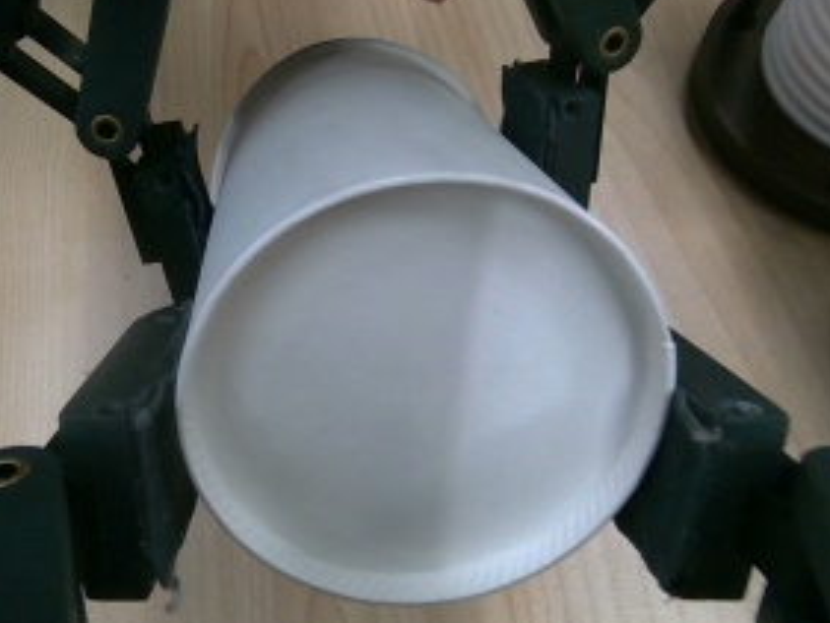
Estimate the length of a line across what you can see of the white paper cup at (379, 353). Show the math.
Real size: about 4.9 cm
Edge pixels: (218, 515), (550, 183)
Apparent size = sqrt((550 - 218)^2 + (515 - 183)^2) = 470 px
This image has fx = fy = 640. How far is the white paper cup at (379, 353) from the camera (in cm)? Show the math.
Depth = focal length * real size / apparent size = 640 * 4.9 / 470 = 6.7 cm
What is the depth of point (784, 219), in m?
0.186
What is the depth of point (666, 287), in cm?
18.2
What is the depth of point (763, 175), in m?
0.183
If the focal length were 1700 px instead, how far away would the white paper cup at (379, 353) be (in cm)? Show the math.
Depth = focal length * real size / apparent size = 1700 * 4.9 / 470 = 17.7 cm
